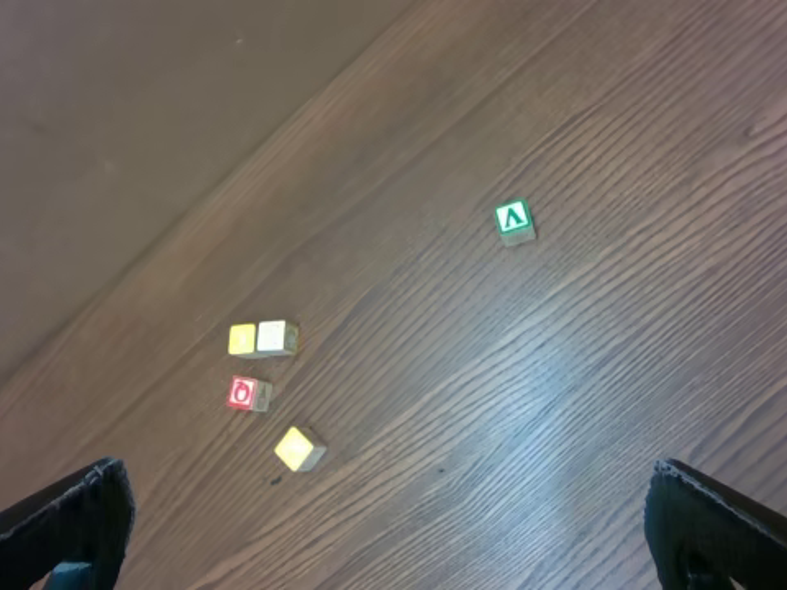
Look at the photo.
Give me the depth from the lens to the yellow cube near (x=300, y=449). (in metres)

0.490m

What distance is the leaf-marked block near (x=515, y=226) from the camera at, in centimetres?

46.9cm

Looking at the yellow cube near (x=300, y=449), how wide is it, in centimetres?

4.0cm

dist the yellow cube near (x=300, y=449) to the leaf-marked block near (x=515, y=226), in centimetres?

28.0cm

